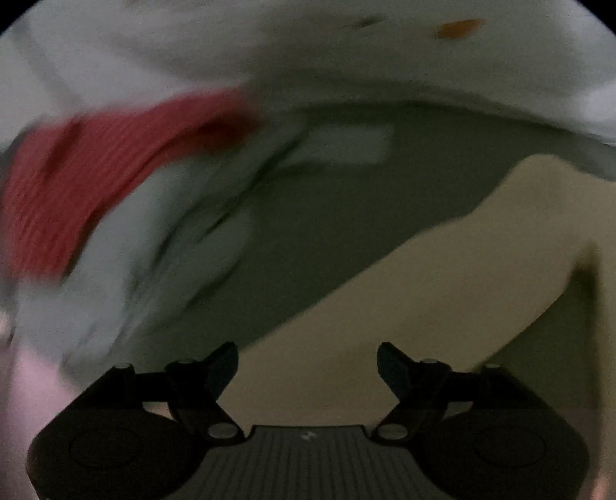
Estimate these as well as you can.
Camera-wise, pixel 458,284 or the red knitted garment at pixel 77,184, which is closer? Pixel 458,284.
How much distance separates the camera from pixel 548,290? Approx. 0.173 m.
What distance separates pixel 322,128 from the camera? Approx. 0.344 m.
